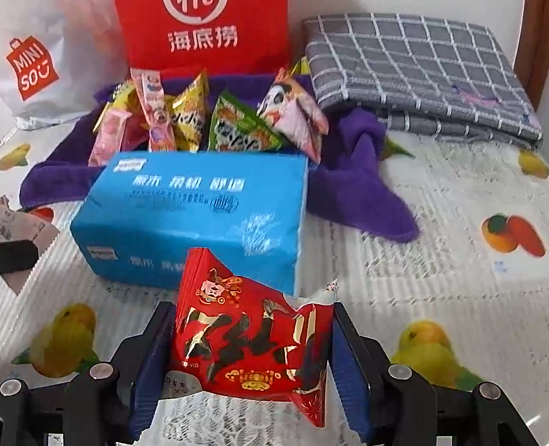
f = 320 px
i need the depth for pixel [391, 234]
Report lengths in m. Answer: It's about 0.236m away.
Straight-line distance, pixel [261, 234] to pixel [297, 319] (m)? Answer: That's roughly 0.080m.
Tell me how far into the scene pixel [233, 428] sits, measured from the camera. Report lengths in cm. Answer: Roughly 14.6cm from the viewpoint.
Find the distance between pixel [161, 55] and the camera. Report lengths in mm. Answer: That's 374mm.
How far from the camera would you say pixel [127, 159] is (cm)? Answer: 22.4cm, roughly.
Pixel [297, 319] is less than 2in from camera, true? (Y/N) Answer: N
